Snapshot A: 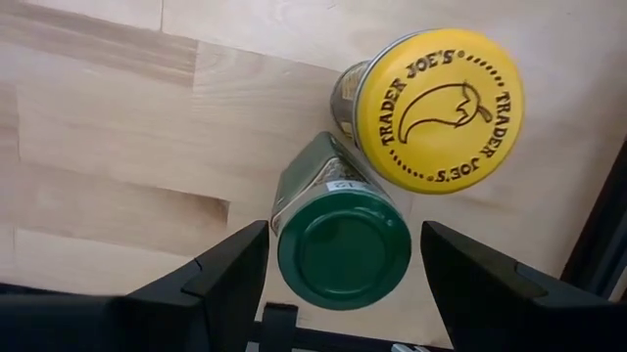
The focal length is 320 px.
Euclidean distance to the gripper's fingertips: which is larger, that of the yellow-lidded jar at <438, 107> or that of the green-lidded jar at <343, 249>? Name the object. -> The yellow-lidded jar.
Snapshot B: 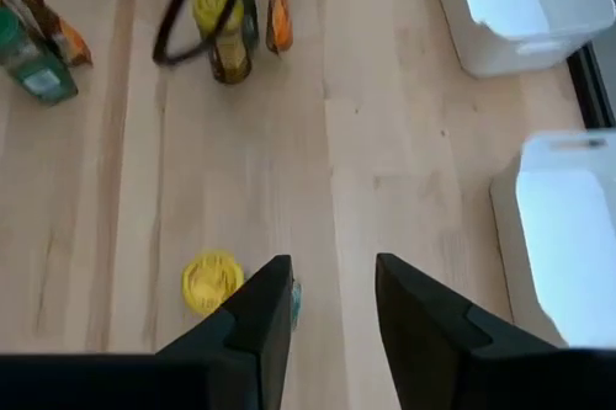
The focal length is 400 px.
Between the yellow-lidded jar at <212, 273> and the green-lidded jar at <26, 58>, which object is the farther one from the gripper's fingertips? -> The green-lidded jar.
